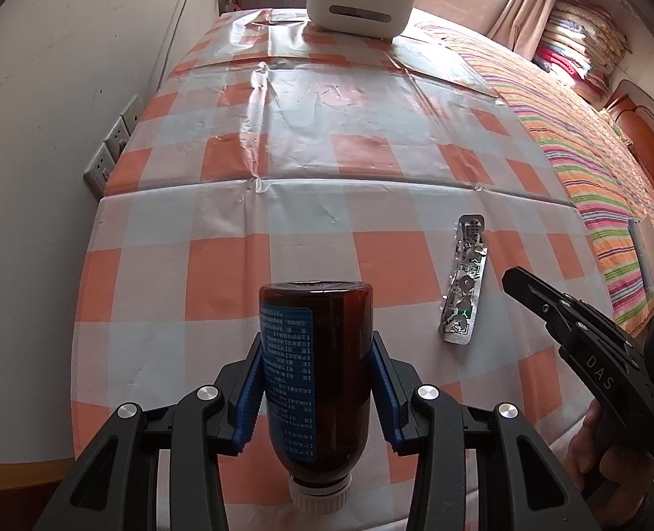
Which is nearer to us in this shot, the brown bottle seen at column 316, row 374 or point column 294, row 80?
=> brown bottle seen at column 316, row 374
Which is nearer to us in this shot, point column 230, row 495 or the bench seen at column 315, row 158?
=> point column 230, row 495
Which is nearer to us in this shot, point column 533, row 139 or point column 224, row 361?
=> point column 224, row 361
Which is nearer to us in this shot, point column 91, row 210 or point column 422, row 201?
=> point column 422, row 201
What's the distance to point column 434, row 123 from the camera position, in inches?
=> 10.8
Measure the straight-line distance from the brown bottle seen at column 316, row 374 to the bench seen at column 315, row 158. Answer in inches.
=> 7.3
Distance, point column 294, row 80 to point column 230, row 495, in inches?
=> 15.4
